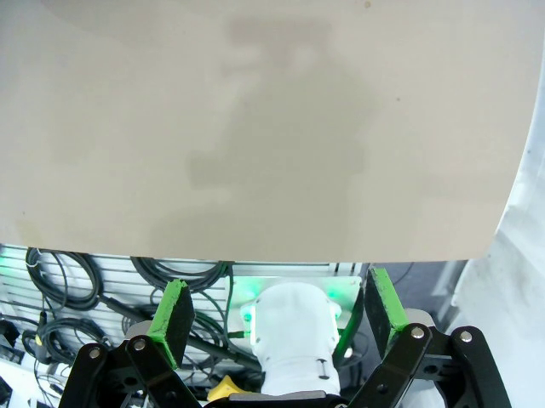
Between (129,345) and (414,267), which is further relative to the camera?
(414,267)

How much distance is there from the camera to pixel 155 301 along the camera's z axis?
54.9 cm

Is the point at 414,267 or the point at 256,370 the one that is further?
the point at 414,267

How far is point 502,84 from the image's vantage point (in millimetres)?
235

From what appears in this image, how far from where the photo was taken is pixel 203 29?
0.702ft

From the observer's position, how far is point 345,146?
0.880 ft

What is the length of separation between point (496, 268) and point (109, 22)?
1.666 m

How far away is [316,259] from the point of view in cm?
32.9

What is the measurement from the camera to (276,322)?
1.549ft

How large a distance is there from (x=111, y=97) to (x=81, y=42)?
0.207 feet

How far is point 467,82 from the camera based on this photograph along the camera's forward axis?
0.236m

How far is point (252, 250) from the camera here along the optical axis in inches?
12.59

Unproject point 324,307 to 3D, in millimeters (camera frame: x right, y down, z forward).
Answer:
(88, 163, 505)

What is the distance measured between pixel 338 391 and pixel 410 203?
0.273m

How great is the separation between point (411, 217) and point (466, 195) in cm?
7.2

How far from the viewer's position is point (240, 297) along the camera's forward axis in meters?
0.534

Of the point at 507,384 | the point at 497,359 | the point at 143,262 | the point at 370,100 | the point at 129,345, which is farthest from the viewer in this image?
the point at 497,359

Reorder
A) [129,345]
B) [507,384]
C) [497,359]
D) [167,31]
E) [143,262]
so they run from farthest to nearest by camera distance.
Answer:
1. [497,359]
2. [507,384]
3. [143,262]
4. [167,31]
5. [129,345]

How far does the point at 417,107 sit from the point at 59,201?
37.9cm

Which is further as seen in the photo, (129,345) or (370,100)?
(370,100)

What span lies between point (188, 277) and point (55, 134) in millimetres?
336

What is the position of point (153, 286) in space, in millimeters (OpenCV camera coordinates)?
(-213, 133, 515)

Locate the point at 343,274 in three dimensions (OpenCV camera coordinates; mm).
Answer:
(126, 111, 530)
